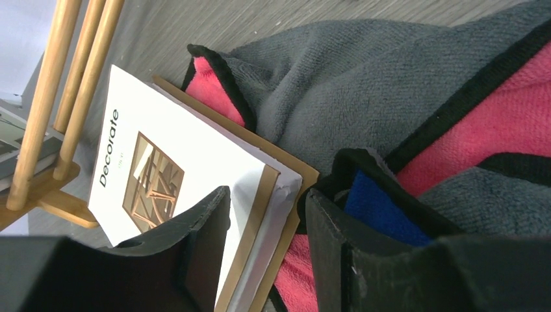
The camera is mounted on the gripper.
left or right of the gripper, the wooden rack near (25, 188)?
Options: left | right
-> left
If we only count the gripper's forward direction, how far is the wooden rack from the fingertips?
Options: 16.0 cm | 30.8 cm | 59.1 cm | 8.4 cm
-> 8.4 cm
